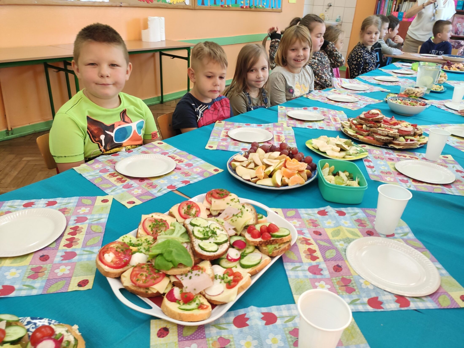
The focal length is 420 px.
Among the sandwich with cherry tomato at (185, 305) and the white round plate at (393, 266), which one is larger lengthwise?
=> the white round plate
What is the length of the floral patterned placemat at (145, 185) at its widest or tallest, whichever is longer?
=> 37.0 centimetres
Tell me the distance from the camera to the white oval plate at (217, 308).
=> 69.1 centimetres
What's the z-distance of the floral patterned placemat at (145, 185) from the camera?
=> 105.5 centimetres
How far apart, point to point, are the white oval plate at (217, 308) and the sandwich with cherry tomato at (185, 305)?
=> 5.7 centimetres
